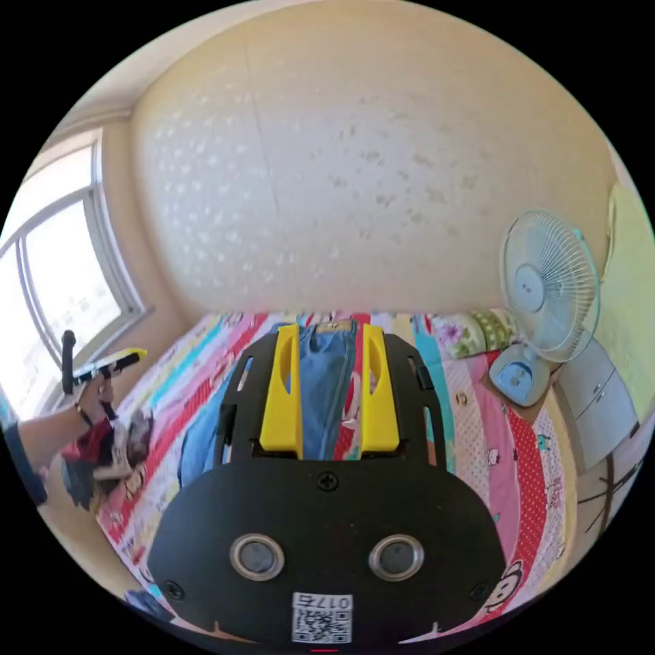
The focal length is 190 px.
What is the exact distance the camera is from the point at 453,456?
0.35m
